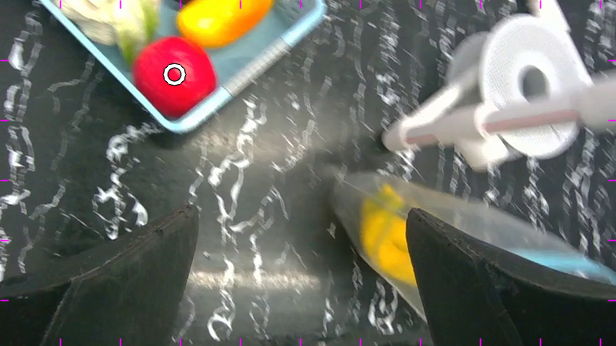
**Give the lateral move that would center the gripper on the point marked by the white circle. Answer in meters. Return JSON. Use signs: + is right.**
{"right_m": -0.118}

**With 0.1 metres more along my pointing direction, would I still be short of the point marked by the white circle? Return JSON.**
{"estimate": true}

